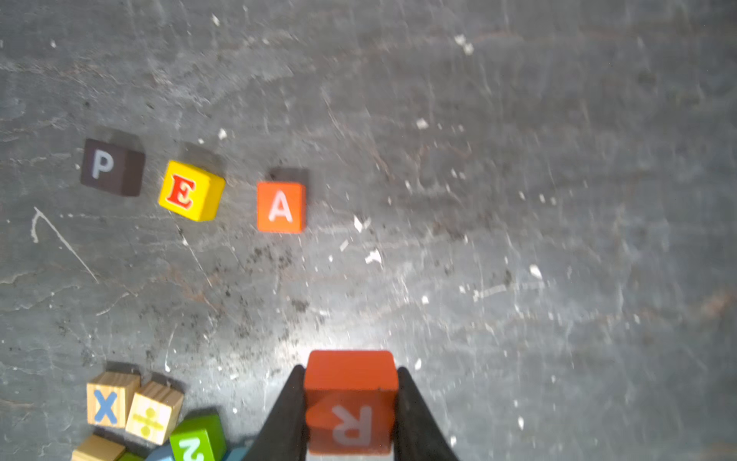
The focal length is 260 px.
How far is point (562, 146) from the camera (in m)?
0.17
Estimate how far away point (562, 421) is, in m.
0.19
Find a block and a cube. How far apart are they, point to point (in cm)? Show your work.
Block: pixel (351, 381), depth ~ 7.8 cm
Cube: pixel (111, 389), depth ~ 18.6 cm
Difference across the image ~ 18.7 cm
Depth difference = 18.6 - 7.8 = 10.8 cm
Straight-line distance = sqrt(difference across the image**2 + depth difference**2) = sqrt(18.7**2 + 10.8**2) = 21.6 cm
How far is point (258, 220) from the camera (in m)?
0.17
